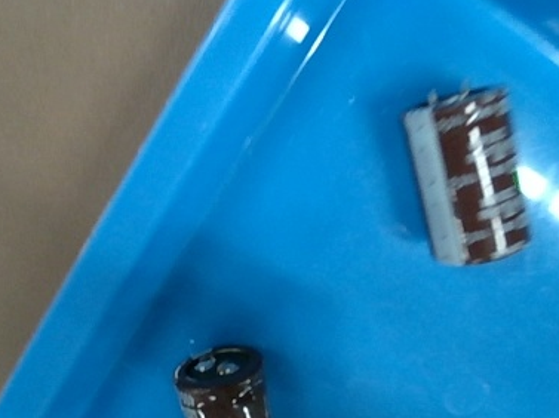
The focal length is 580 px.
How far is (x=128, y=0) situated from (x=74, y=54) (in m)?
0.023

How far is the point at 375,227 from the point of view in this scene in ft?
0.614

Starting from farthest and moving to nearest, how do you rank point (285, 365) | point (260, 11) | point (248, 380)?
point (285, 365) → point (248, 380) → point (260, 11)

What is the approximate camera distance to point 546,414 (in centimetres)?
20.2

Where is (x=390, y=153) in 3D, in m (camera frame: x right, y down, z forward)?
(0.035, -0.017, 0.182)

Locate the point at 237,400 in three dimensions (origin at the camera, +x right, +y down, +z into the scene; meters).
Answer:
(-0.013, 0.059, 0.171)

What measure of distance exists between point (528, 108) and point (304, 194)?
74 mm

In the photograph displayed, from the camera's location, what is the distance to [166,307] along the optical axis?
0.191 metres

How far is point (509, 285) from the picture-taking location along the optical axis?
0.628 feet

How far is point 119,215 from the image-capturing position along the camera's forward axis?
15.5 centimetres

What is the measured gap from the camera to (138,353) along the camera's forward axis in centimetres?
19.5

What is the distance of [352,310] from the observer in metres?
0.193

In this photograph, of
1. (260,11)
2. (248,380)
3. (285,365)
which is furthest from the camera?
(285,365)

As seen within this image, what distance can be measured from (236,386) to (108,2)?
0.121 m

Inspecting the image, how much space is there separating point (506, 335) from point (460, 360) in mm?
18

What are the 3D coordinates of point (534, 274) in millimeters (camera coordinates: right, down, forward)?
(86, 22, 191)

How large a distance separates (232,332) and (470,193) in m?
0.091

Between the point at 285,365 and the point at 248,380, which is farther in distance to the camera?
the point at 285,365

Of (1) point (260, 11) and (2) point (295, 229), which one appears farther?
(2) point (295, 229)

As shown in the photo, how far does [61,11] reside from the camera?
0.176 m

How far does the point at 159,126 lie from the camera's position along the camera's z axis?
15.0cm

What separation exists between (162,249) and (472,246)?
0.292 feet

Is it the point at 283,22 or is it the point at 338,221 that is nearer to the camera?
the point at 283,22
